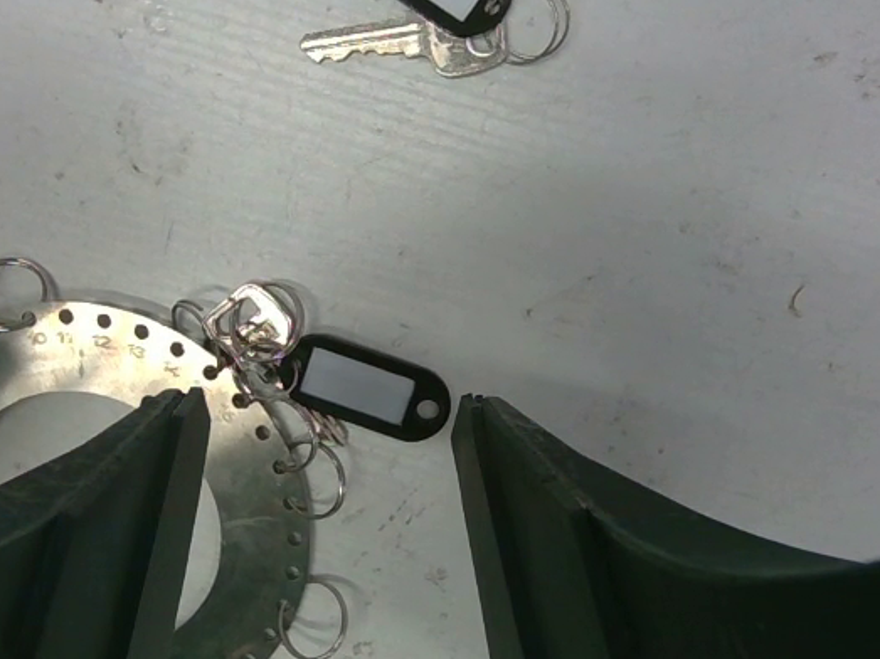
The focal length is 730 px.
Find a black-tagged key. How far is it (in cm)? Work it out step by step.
Pixel: (355, 384)
Opposite edges: (353, 422), (377, 352)
Span in the image = √((377 - 353)² + (422 - 352)²) = 74 px
Physical span ≈ 2.1 cm
Distance from the camera = focal length · physical span / span in the image = 730 · 2.1 / 74 = 20.7 cm
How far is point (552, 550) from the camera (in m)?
0.085
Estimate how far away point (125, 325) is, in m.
0.211
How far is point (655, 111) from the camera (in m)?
0.181
